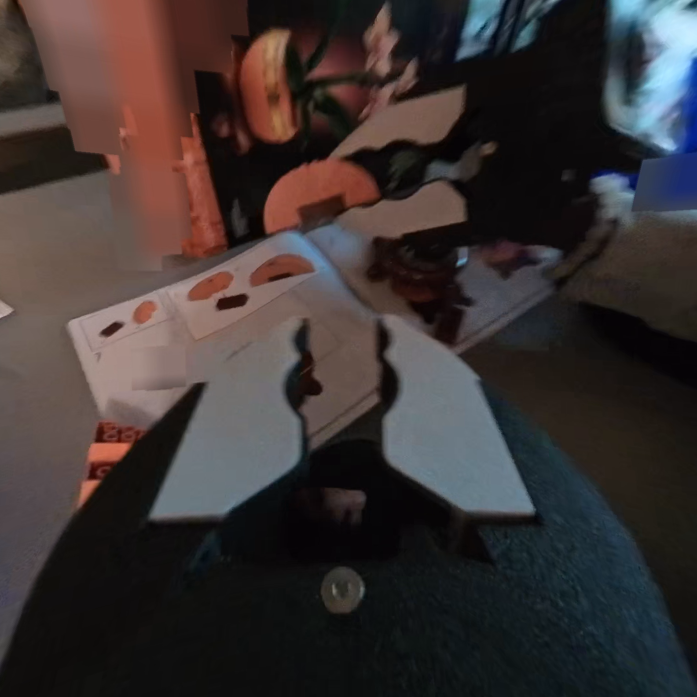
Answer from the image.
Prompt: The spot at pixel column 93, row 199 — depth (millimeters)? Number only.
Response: 335

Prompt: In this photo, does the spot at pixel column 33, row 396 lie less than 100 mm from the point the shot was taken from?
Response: nope

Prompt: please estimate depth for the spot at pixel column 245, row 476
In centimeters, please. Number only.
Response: 7.0

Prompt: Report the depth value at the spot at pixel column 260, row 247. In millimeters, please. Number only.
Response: 303

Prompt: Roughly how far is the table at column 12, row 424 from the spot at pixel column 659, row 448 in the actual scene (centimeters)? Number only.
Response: 39.5

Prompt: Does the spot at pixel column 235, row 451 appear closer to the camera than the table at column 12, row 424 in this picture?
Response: yep

